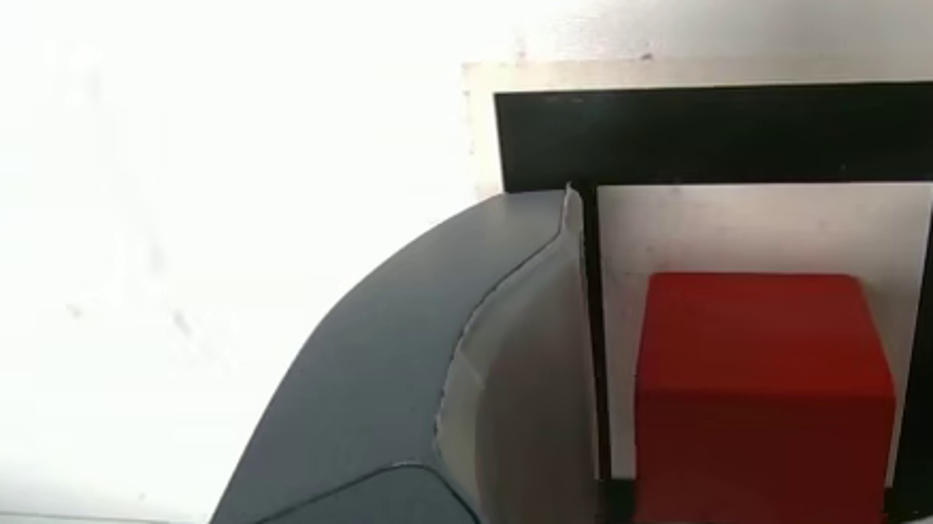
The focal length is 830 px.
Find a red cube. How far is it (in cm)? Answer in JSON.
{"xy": [763, 386], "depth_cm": 12.6}
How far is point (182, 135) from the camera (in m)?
0.164
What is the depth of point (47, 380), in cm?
19.8
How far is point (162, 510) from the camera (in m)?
0.213
